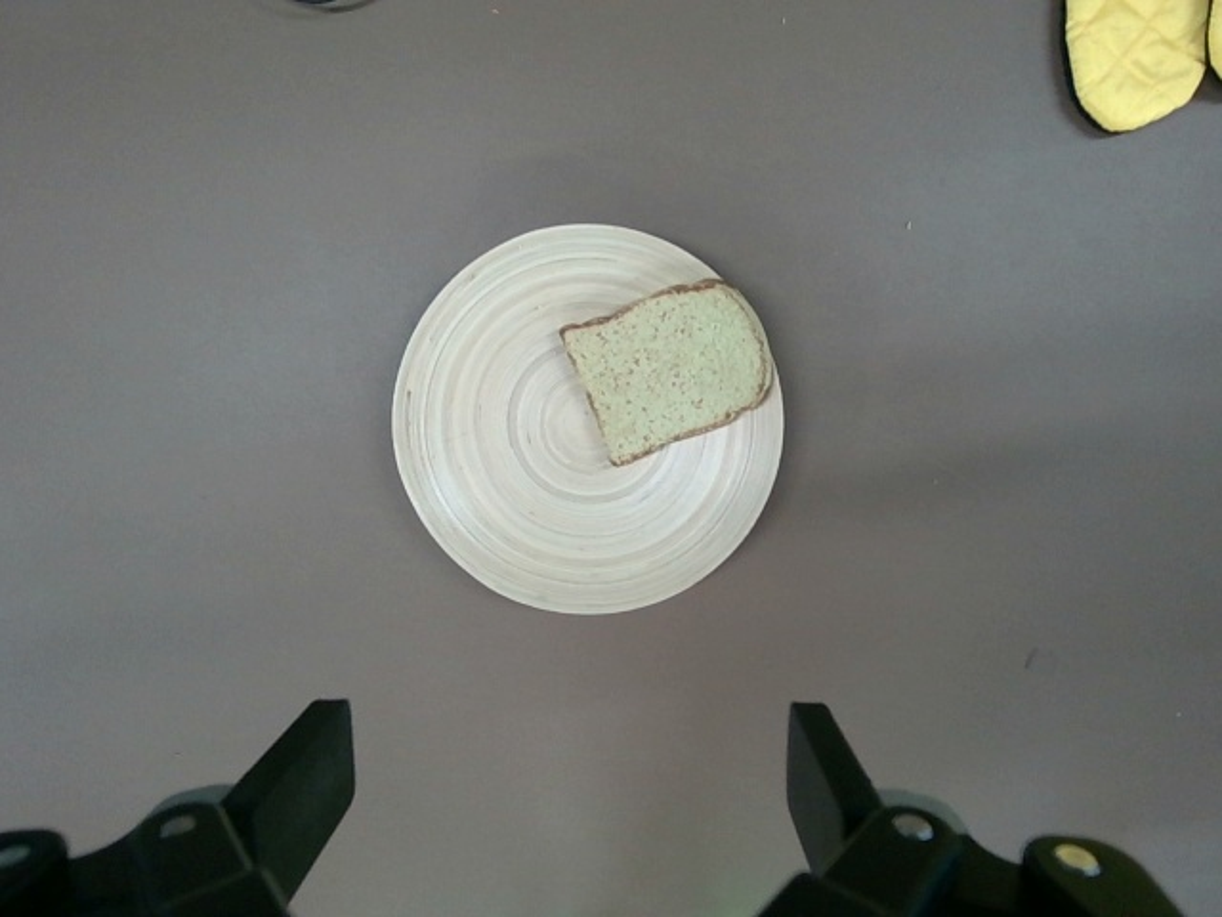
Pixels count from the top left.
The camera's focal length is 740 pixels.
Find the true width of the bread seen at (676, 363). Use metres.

Probably around 0.141 metres.

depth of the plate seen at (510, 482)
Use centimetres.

I'd say 60.5 centimetres.

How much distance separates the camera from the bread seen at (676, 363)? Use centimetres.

That's 55.6 centimetres.

